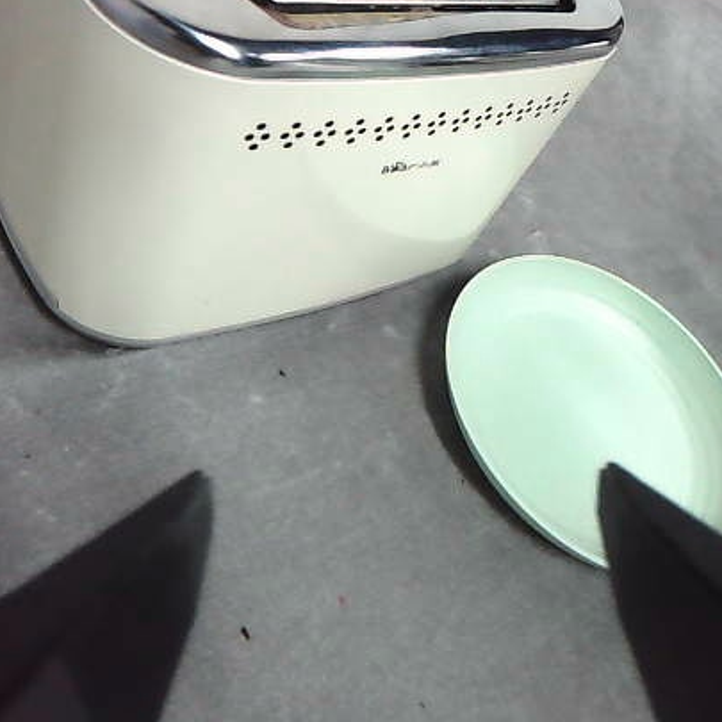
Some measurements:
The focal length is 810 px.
Moving the plate at (578, 375) the greatest distance sideways to touch a side border, which border, left or right, would it touch?
left
Starting from the middle of the photo, should the arm slide left or right to touch the plate at (578, 375)?
right
Should a person facing the camera turn right to look at the toaster at (218, 152)?
yes
